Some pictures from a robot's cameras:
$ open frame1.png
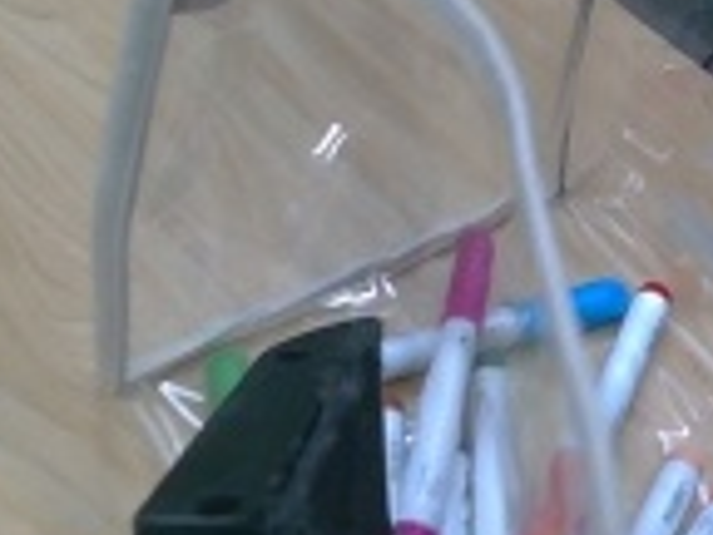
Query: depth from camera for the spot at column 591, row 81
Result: 0.519 m
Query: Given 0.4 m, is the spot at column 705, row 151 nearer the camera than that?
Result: nope
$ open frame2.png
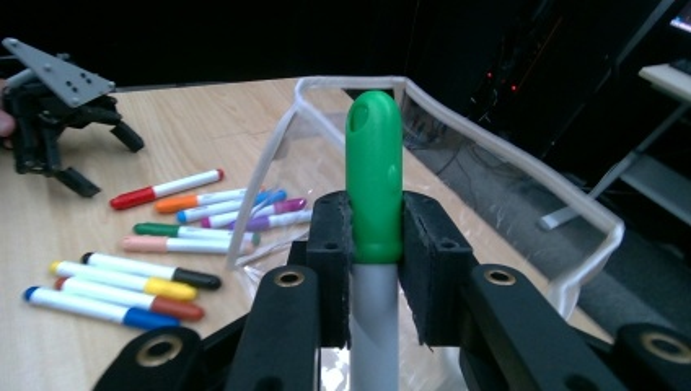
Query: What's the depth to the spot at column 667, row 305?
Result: 1.476 m
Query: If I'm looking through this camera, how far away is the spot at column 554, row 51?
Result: 1.810 m
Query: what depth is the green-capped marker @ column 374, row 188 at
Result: 0.097 m
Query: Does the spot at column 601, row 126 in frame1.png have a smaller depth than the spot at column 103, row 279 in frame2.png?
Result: nope
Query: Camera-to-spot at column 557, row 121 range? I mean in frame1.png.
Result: 0.499 m
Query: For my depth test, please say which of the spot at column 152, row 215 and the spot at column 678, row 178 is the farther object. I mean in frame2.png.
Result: the spot at column 678, row 178
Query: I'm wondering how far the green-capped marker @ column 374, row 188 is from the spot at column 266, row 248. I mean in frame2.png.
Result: 0.341 m
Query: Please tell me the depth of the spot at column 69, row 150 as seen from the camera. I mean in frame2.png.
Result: 0.455 m
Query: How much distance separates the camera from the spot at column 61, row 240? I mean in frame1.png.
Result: 0.439 m
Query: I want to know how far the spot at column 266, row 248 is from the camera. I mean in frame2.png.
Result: 0.417 m
